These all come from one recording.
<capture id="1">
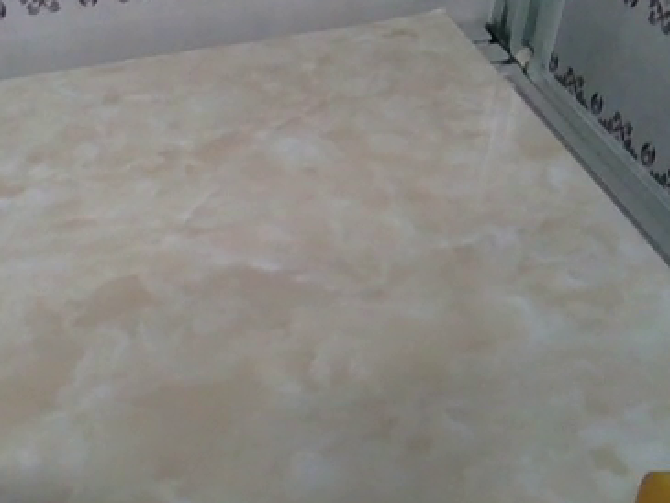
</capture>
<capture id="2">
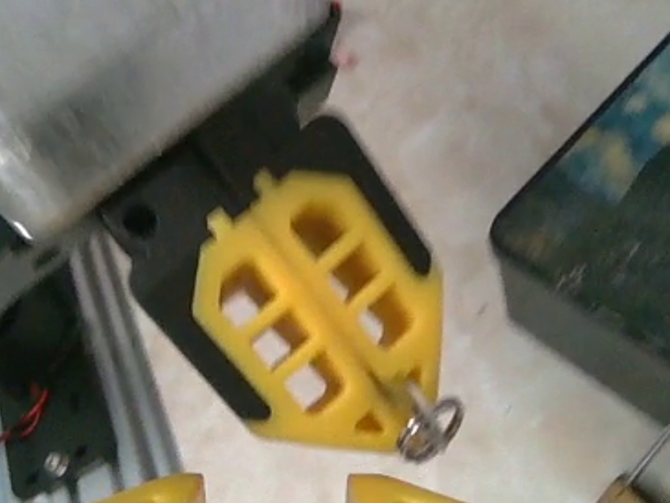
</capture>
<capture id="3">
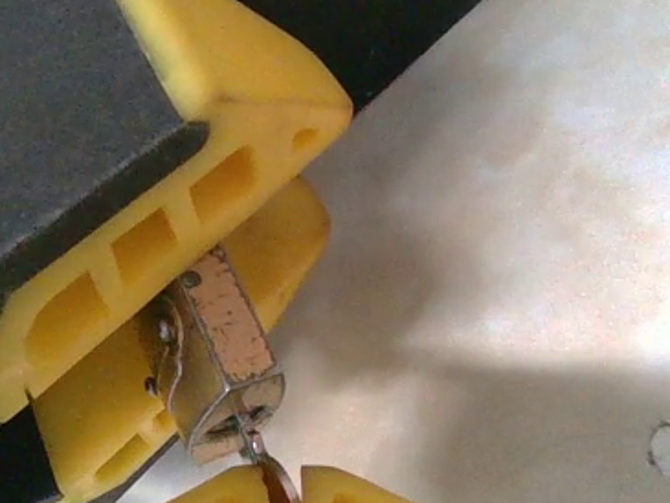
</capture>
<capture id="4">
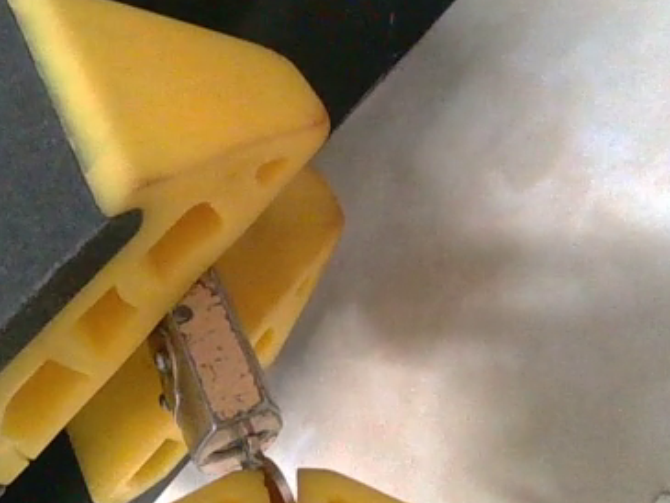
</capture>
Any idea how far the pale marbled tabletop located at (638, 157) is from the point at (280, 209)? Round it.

5 centimeters

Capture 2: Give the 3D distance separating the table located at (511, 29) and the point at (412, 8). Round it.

8 centimeters

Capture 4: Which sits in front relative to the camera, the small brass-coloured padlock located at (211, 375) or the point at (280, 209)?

the small brass-coloured padlock located at (211, 375)

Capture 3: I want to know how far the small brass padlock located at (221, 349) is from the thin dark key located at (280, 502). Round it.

2 centimeters

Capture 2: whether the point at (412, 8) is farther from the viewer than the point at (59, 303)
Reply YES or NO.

YES

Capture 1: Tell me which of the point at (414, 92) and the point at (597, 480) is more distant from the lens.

the point at (414, 92)

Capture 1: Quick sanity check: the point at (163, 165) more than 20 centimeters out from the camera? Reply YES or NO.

YES

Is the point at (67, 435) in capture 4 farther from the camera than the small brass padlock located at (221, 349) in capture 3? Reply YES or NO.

YES

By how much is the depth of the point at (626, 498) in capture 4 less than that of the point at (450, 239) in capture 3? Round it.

3 centimeters

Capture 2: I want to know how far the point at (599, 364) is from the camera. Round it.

36 centimeters

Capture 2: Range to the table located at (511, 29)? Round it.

53 centimeters

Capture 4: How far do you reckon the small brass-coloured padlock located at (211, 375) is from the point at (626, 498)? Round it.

5 centimeters

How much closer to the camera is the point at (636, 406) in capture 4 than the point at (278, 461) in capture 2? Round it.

31 centimeters

